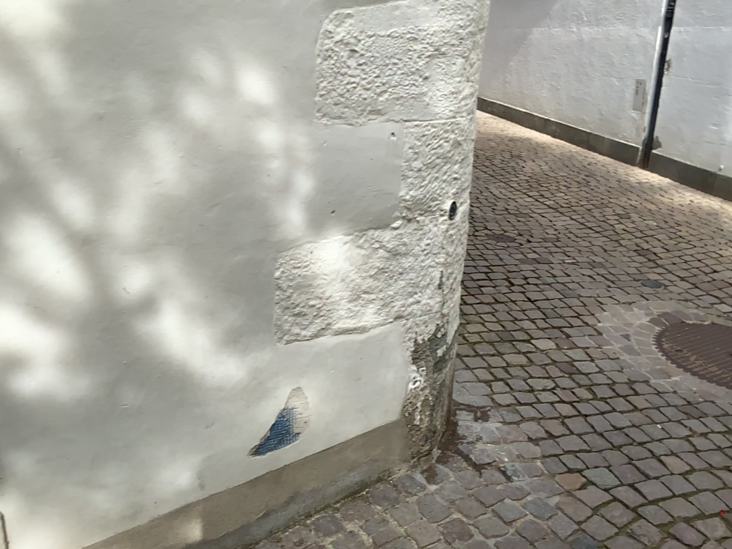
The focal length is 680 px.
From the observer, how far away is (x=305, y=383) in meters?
1.93

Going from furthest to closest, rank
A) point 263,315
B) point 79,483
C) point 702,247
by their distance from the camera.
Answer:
1. point 702,247
2. point 263,315
3. point 79,483

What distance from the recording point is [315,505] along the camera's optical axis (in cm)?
208

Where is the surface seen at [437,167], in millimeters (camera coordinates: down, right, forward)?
(-310, 207, 1987)

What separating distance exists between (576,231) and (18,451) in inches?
163

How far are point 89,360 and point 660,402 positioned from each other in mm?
2244

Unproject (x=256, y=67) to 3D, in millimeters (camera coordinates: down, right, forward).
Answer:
(-474, -249, 1552)

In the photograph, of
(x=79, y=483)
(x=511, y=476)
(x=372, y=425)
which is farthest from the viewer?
(x=511, y=476)

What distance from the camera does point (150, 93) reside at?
1.42 meters

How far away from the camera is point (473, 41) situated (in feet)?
6.31

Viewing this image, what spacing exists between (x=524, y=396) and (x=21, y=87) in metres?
2.16

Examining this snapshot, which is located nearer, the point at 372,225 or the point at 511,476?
the point at 372,225

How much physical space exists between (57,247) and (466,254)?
119 inches

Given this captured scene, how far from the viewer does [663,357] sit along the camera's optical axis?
3211 millimetres

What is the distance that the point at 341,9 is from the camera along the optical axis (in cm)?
164

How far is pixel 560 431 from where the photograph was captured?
256 centimetres

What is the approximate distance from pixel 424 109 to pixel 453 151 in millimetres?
184

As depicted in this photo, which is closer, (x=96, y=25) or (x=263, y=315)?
(x=96, y=25)

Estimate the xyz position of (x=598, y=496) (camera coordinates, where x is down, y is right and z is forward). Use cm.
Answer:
(71, 74, 223)

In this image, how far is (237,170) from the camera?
1.60 metres

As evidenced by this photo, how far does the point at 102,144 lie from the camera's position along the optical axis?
4.59ft

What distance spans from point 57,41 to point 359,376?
1.22 m

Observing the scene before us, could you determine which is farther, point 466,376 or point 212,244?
point 466,376
